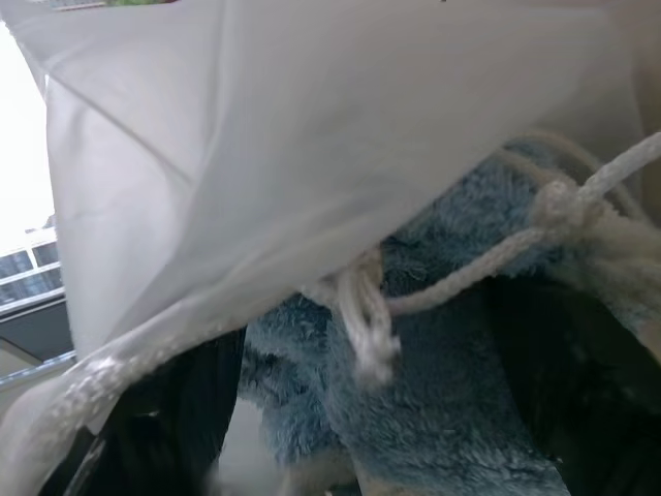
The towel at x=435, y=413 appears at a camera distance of 0.08 meters.
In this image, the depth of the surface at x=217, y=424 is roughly 0.07 meters.
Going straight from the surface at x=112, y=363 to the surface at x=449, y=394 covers 0.06 meters.
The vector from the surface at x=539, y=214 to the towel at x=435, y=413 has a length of 0.04 meters.
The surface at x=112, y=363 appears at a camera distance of 0.06 meters.
